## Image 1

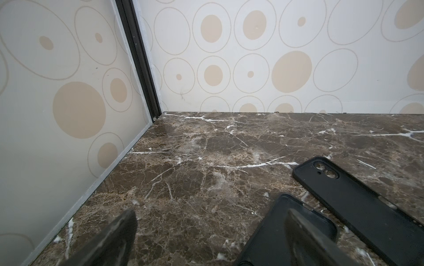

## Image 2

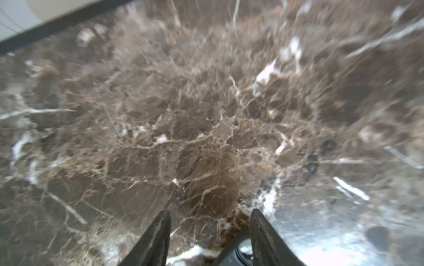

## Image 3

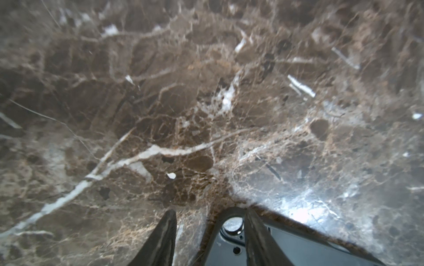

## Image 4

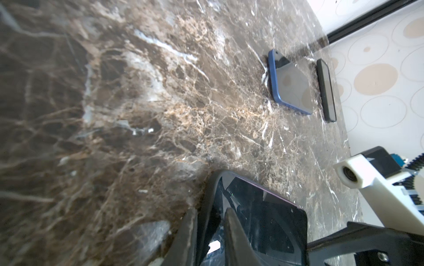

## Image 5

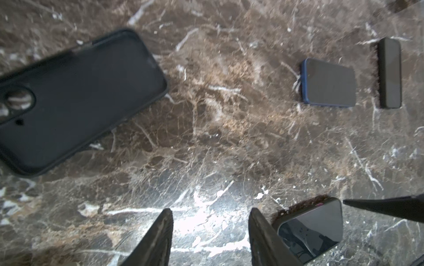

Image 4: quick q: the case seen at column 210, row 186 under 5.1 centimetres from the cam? no
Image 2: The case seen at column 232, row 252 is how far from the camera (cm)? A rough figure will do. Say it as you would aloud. eleven centimetres
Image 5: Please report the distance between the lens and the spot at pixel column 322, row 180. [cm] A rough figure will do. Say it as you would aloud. twenty-six centimetres
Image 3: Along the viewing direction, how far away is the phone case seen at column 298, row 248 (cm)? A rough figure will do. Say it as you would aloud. twelve centimetres
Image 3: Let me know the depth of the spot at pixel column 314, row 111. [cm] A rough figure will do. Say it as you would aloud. twelve centimetres
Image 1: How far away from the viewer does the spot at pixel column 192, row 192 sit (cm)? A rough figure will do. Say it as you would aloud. twenty-five centimetres
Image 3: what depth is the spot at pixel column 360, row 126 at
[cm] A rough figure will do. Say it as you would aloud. twelve centimetres
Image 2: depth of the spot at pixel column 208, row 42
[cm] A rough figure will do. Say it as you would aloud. twelve centimetres
